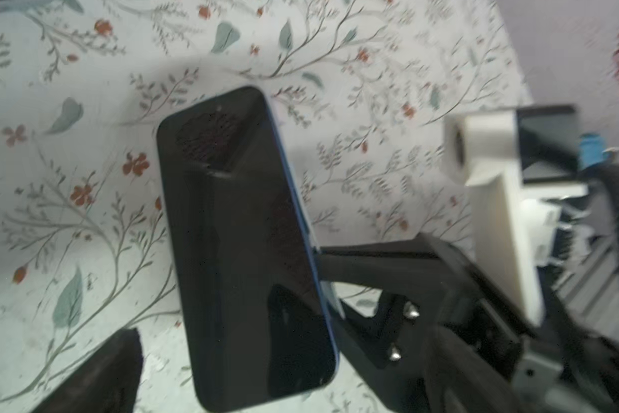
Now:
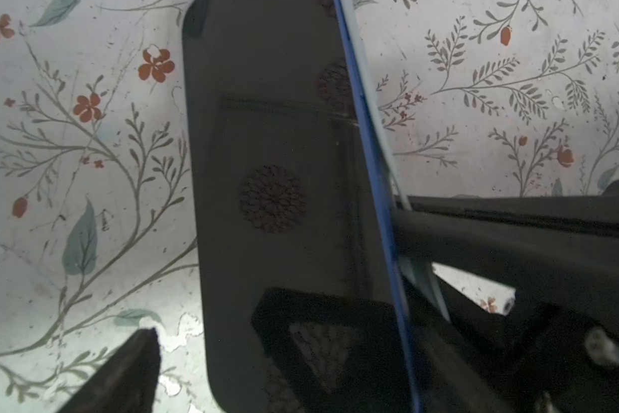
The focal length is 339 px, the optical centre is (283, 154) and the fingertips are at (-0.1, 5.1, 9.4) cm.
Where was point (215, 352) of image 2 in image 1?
[196, 360]
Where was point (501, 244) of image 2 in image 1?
[369, 265]
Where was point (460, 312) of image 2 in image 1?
[350, 315]
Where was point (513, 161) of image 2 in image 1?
[374, 228]
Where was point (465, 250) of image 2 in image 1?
[353, 271]
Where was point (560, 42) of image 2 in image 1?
[396, 151]
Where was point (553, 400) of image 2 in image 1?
[394, 345]
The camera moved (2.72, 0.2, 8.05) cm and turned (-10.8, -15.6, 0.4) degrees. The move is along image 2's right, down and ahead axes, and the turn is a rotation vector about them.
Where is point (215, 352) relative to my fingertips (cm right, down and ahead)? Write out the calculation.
Match in image 1: (196, 360)
Lens distortion: small
With the camera's turn undone = (196, 360) rotated by (10.8, 15.6, -0.4) degrees = (295, 276)
Shift in x = 295 - 215 = 80 px
Pixels from centre = 295 - 283 = 12 px
Depth = (focal length · move right - pixels from centre · move ahead) / shift = (339 · 2.72 - 12 · 8.05) / 80 = (922.08 - 96.6) / 80 = 825.48 / 80 = 10.3 cm
Right of the camera ≈ -2.0 cm
Down from the camera ≈ 5.6 cm
Offset = (right, down, depth) - fingertips = (-2.0, 5.6, 10.3) - (-0.1, 5.1, 9.4) = (-1.9, 0.5, 0.9) cm
Between the fingers? maybe
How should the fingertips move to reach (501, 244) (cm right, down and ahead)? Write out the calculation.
Match in image 1: (369, 265)
Lens distortion: small
With the camera's turn undone = (369, 265) rotated by (10.8, 15.6, -0.4) degrees = (472, 205)
Shift in y = 205 - 244 = -39 px
Pixels from centre = 205 - 154 = 51 px
Depth = (focal length · move down - pixels from centre · move ahead) / shift = (339 · 0.2 - 51 · 8.05) / (-39) = (67.8 - 410.55) / (-39) = -342.75 / (-39) = 8.8 cm
Right of the camera = (x - centre x) · depth / focal length = (501 - 283) · 8.8 / 339 = 5.7 cm
Down from the camera = (y - centre y) · depth / focal length = (244 - 154) · 8.8 / 339 = 2.3 cm
Offset = (right, down, depth) - fingertips = (5.7, 2.3, 8.8) - (-0.1, 5.1, 9.4) = (5.8, -2.8, -0.6) cm
Between the fingers? no
